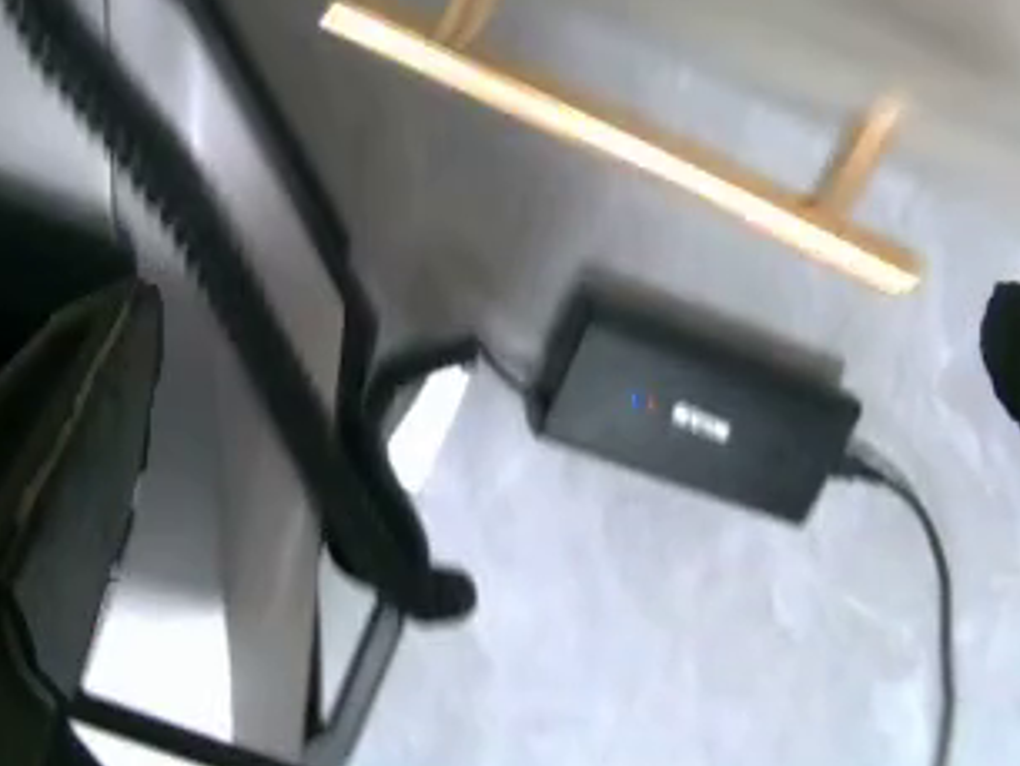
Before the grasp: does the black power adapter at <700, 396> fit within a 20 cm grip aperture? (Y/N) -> Y
